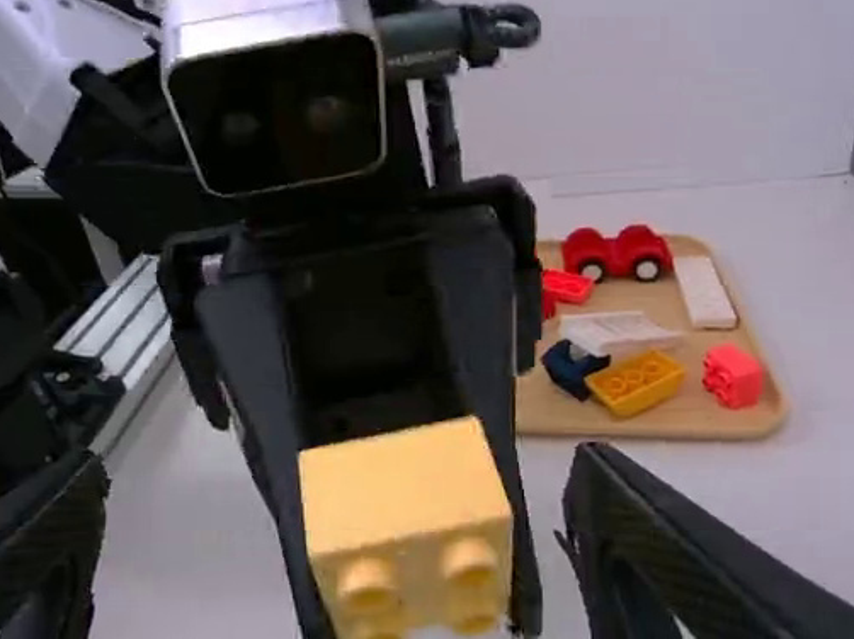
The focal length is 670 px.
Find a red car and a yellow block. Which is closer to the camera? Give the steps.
Red car: pixel (637, 255), depth ~ 60.8 cm
Yellow block: pixel (407, 510), depth ~ 10.5 cm
Depths: 10.5 < 60.8
Closer: yellow block
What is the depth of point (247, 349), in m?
0.147
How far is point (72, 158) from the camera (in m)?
0.267
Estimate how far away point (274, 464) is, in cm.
13.0
